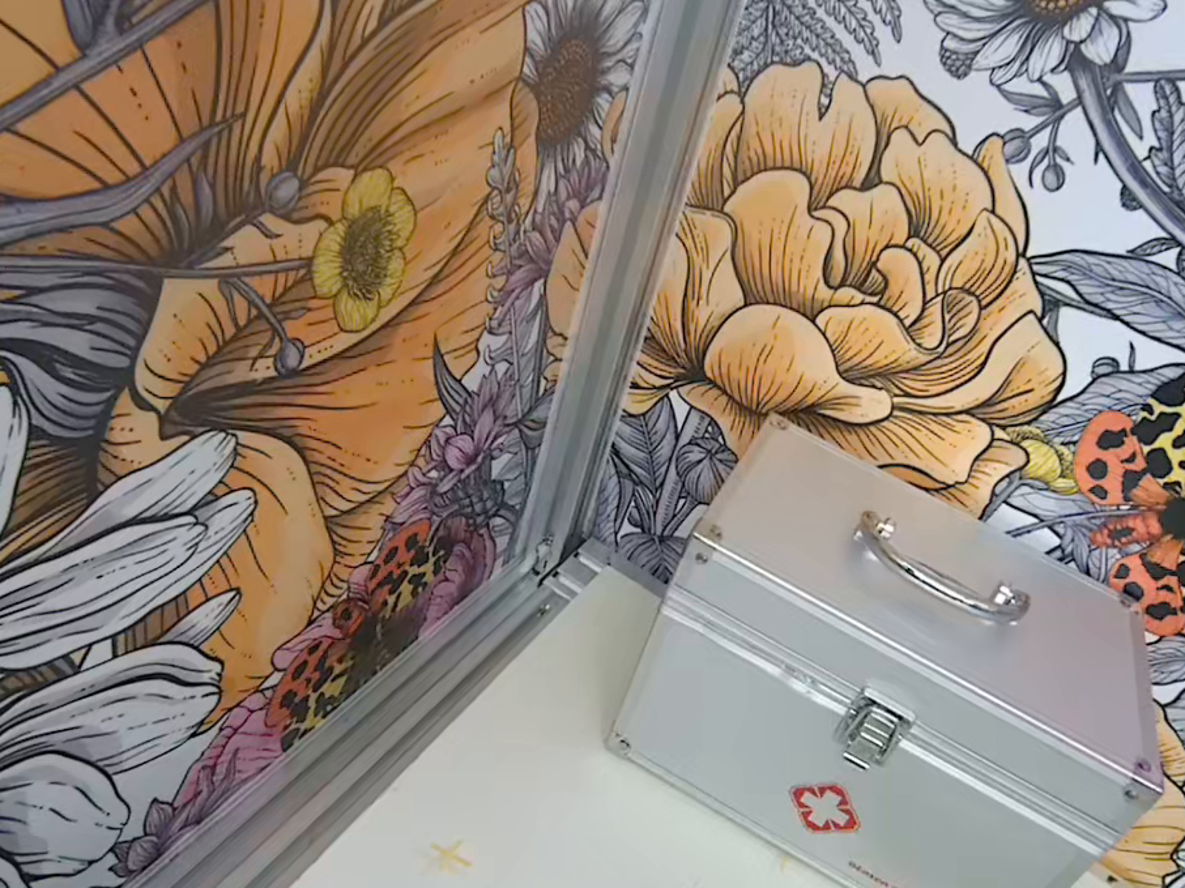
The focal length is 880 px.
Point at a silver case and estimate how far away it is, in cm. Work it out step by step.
Location: (802, 631)
Endpoints: (681, 564), (1129, 827)
Size in the image = sqrt((1129 - 681)^2 + (827 - 564)^2) = 519 px
True size: about 24.7 cm
Distance = focal length * true size / size in the image = 880 * 24.7 / 519 = 41.9 cm
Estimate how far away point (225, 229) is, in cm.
29.4
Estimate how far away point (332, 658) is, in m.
0.509
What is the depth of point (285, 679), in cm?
47.5
